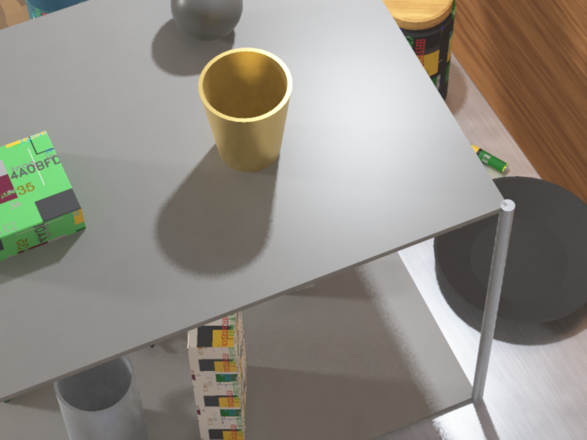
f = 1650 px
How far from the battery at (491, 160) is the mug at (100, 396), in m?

0.45

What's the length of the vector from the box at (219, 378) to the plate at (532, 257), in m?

0.37

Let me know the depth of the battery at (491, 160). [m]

1.60

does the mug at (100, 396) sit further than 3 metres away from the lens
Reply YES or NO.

NO

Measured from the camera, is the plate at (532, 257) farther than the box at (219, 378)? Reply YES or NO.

YES

